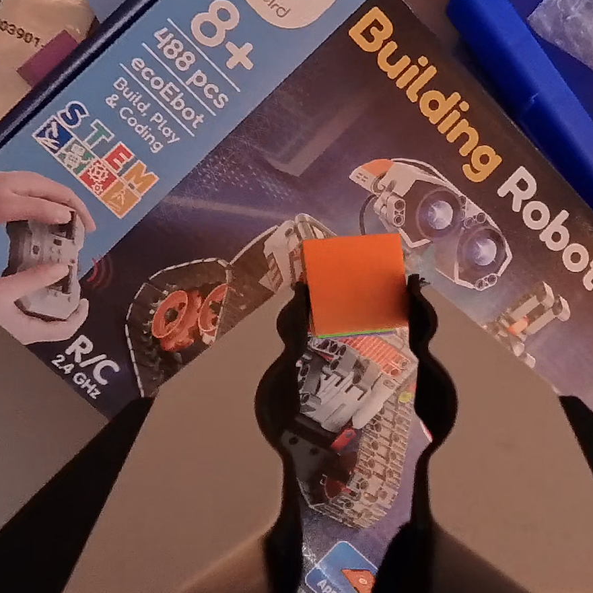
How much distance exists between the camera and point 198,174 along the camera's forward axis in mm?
243

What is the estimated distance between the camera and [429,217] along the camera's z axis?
0.24 metres

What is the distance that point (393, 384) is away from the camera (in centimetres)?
23.9

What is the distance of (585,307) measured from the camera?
243 millimetres

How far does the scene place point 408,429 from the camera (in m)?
0.24

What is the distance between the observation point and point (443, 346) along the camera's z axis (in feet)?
0.34
